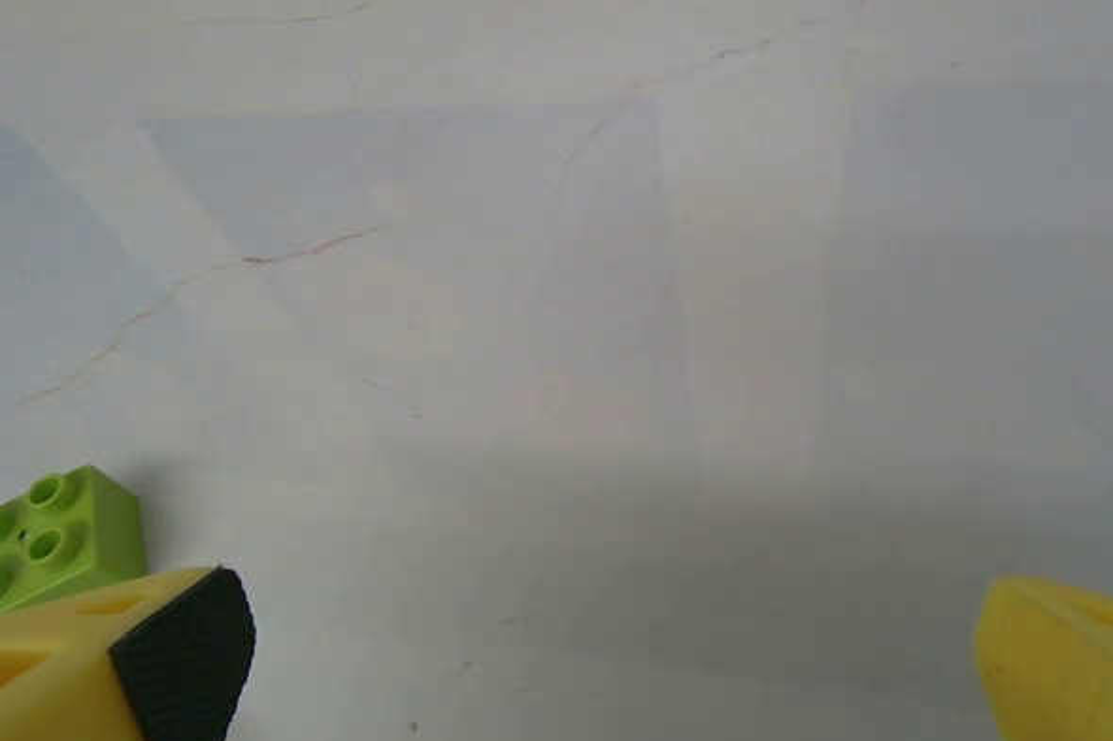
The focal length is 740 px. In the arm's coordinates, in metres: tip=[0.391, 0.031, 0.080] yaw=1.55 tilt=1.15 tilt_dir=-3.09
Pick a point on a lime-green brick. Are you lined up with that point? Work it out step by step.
Lime-green brick: at (66, 534)
Spot straight below the gripper: (658, 727)
Gap right in the picture: about -0.134 m
Gap up in the picture: about 0.038 m
Picture right, in the arm's axes = (cos(yaw), sin(yaw)) = (cos(1.55), sin(1.55)) = (0.021, 1.000)
Picture up, in the arm's axes = (-sin(yaw), cos(yaw)) = (-1.000, 0.021)
Move = gap right * picture right + gap up * picture up = -0.134 * (0.021, 1.000) + 0.038 * (-1.000, 0.021) = (-0.041, -0.133) m
New position = tip + move = (0.391, 0.031) + (-0.041, -0.133) = (0.350, -0.102) m
Length of the move = sqrt((-0.041)^2 + (-0.133)^2) = 0.139 m
Lined up (within 0.02 m)? 0.139 >= 0.02, so no
